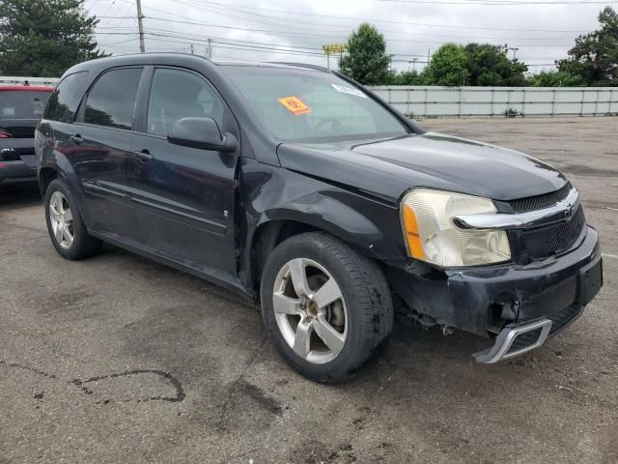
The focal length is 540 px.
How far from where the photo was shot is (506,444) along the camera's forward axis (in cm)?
239

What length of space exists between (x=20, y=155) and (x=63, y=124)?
10.5 ft

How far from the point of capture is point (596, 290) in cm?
282

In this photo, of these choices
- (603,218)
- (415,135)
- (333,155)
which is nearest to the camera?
(333,155)

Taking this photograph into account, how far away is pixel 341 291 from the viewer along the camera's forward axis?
8.63 feet

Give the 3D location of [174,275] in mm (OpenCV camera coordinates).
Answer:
(-1142, 364, 4566)

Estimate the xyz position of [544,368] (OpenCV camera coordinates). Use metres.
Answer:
(1.32, 0.76, 3.02)

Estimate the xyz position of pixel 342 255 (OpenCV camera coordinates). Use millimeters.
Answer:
(162, 115, 2627)

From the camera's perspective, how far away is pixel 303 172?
2830 mm

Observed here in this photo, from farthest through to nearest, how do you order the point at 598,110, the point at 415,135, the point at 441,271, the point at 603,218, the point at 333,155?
the point at 598,110 → the point at 603,218 → the point at 415,135 → the point at 333,155 → the point at 441,271

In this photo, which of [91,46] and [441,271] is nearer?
[441,271]

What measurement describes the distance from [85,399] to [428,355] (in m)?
1.89

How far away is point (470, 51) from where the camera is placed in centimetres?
5991

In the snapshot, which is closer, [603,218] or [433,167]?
[433,167]

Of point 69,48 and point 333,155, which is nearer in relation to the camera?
point 333,155

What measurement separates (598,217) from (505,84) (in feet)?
191

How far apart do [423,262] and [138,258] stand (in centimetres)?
334

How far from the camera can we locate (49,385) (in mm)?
2879

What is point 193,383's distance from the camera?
289 centimetres

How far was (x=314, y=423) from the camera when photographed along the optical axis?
2.53 metres

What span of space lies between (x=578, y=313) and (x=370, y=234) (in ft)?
3.88

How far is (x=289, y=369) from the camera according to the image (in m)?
3.02

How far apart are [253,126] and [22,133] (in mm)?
5684
